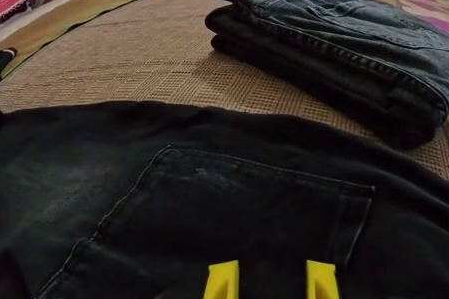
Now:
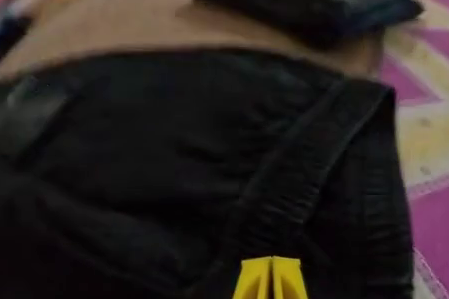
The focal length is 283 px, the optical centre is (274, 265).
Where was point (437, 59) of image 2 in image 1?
out of view
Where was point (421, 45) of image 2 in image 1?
out of view
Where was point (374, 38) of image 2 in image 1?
[441, 125]
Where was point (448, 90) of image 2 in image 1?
out of view
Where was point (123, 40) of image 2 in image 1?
[133, 100]
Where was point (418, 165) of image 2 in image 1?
out of view
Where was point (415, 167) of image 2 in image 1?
out of view
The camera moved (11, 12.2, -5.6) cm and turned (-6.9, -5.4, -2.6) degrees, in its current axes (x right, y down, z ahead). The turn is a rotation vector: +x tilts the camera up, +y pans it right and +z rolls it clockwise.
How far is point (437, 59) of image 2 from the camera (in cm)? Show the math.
Match in image 1: out of view, so can't triangulate
Depth ≈ 30.9 cm
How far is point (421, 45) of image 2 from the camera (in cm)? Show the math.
Match in image 1: out of view, so can't triangulate
Depth ≈ 32.4 cm
